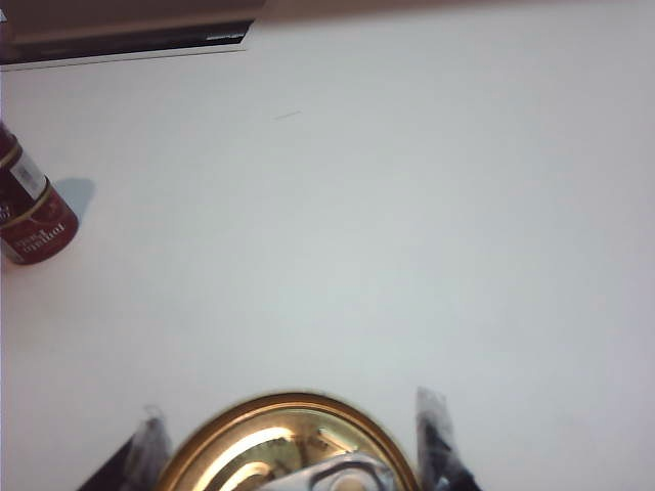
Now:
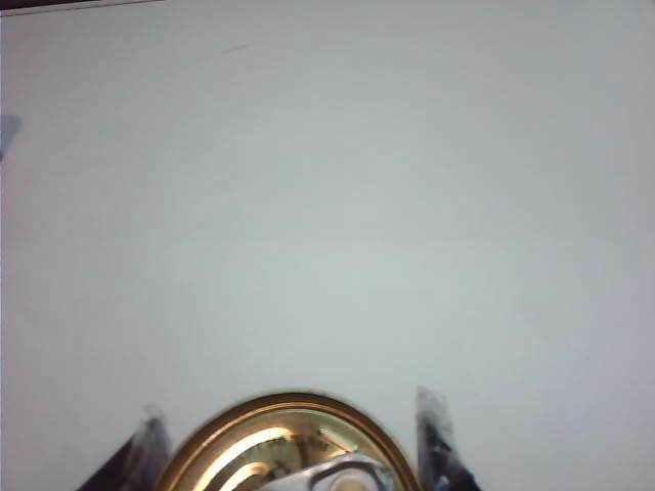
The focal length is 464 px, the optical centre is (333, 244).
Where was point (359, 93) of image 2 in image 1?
[408, 171]
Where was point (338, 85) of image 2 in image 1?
[387, 160]
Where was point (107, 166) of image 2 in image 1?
[176, 239]
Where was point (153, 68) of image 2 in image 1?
[213, 132]
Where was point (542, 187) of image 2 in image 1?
[587, 290]
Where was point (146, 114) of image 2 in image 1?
[209, 183]
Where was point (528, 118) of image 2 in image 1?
[574, 208]
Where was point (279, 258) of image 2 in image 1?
[335, 350]
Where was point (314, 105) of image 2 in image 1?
[365, 182]
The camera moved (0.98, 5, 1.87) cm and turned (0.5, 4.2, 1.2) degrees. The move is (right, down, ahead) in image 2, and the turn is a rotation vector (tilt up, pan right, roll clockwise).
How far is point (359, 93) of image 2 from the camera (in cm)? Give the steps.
Same point in image 1: (408, 171)
Lens distortion: small
Without the rotation = (408, 171) rotated by (-0.5, -4.2, -1.2) degrees = (372, 175)
Parallax in y = 175 − 93 = 82 px
Pixels from centre = 175 − 244 = -69 px
Depth = (focal length × move down − pixels from centre × move ahead) / parallax = (464 × 5 − (-69) × 1.87) / 82 = (2320 − (-129.03)) / 82 = 2449.03 / 82 = 29.9 cm
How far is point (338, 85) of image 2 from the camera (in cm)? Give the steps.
Same point in image 1: (387, 160)
Lens distortion: small
Without the rotation = (387, 160) rotated by (-0.5, -4.2, -1.2) degrees = (351, 164)
Parallax in y = 164 − 85 = 79 px
Pixels from centre = 164 − 244 = -80 px
Depth = (focal length × move down − pixels from centre × move ahead) / parallax = (464 × 5 − (-80) × 1.87) / 79 = (2320 − (-149.6)) / 79 = 2469.6 / 79 = 31.3 cm
